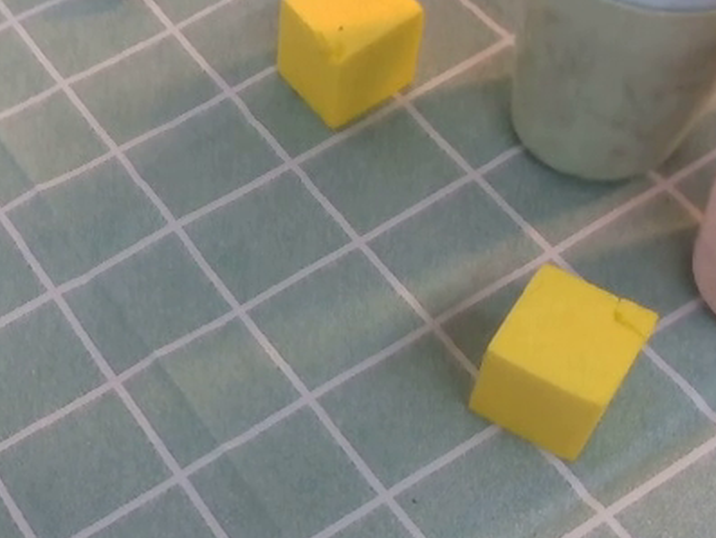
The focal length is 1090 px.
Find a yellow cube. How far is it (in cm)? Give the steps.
Pixel: (559, 358)
Edges: (515, 432), (600, 289)
Apparent size = √((600 − 515)² + (432 − 289)²) = 166 px
True size ≈ 4.7 cm
Distance from the camera = focal length × true size ÷ apparent size = 1090 × 4.7 ÷ 166 = 30.9 cm
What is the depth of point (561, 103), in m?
0.342
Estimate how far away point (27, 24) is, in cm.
42.2
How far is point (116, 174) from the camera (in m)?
0.386
